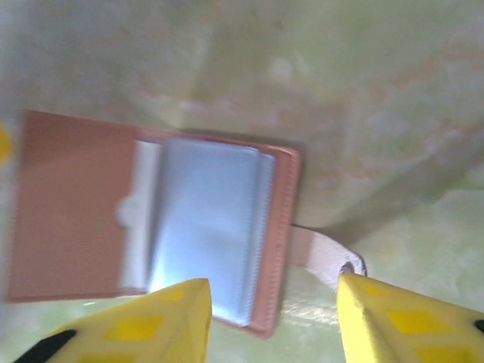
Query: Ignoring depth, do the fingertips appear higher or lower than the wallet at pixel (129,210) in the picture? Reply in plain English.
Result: In the picture, the fingertips appear lower than the wallet at pixel (129,210).
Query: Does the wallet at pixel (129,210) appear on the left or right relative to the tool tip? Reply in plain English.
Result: Looks like left.
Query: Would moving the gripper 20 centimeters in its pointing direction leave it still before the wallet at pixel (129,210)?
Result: No.
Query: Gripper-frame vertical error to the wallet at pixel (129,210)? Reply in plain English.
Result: Shift 3.5 centimeters down.
